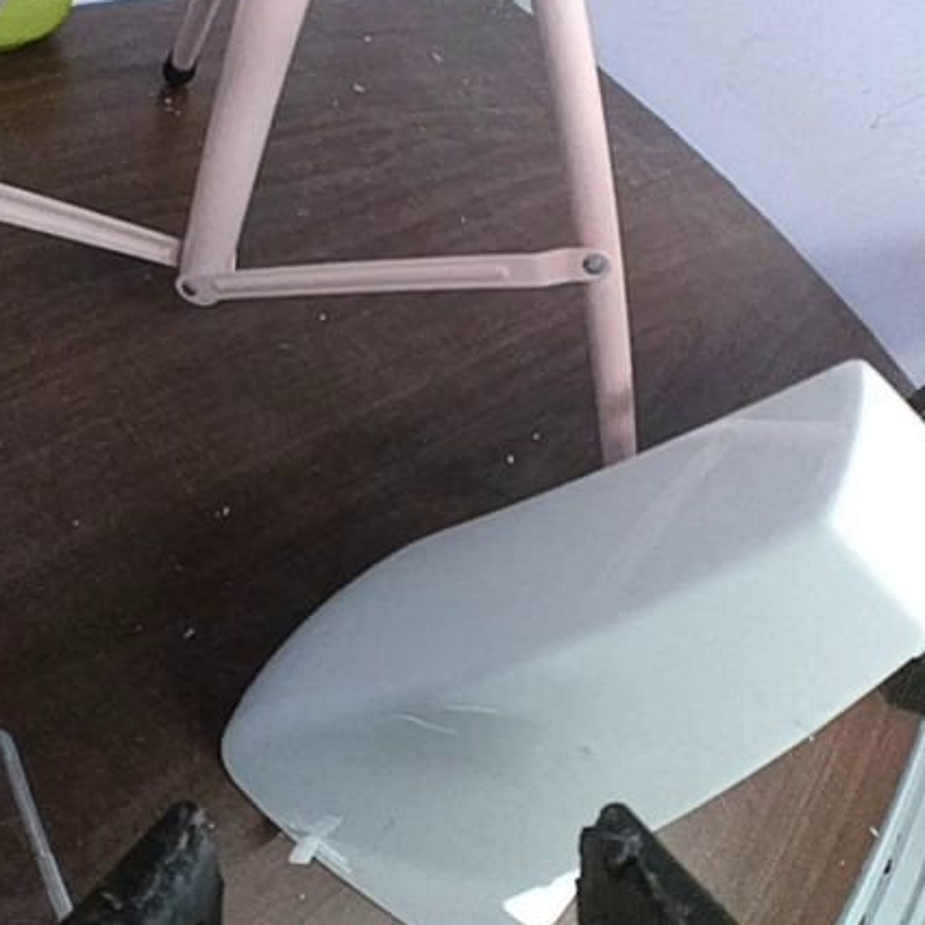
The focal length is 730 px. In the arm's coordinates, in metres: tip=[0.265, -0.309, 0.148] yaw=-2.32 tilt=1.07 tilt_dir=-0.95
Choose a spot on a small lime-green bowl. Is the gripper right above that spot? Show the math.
Small lime-green bowl: pixel (38, 5)
Where the gripper would land: (249, 876)
Gap right in the picture ≈ -0.190 m
Gap up in the picture ≈ 0.390 m
Picture right, in the arm's axes = (cos(yaw), sin(yaw)) = (cos(-2.32), sin(-2.32)) = (-0.681, -0.732)
Picture up, in the arm's axes = (-sin(yaw), cos(yaw)) = (0.732, -0.681)
Move = gap right × picture right + gap up × picture up = -0.190 × (-0.681, -0.732) + 0.390 × (0.732, -0.681) = (0.415, -0.127) m
Target = tip + move = (0.265, -0.309) + (0.415, -0.127) = (0.680, -0.436) m
Distance to move = √(0.415² + (-0.127)²) = 0.434 m
Lined up (within 0.02 m)? 0.434 ≥ 0.02, so no
